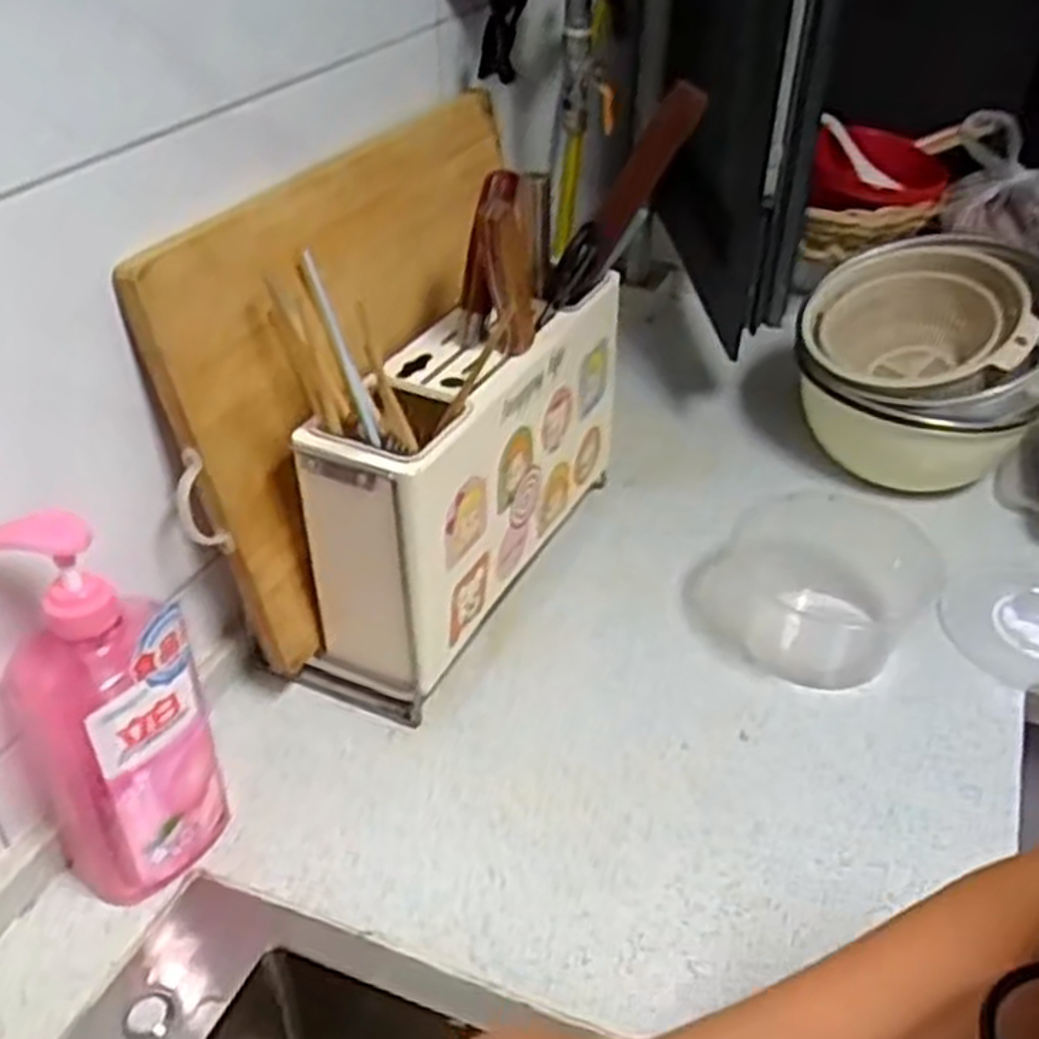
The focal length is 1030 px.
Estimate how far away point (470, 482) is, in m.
0.799
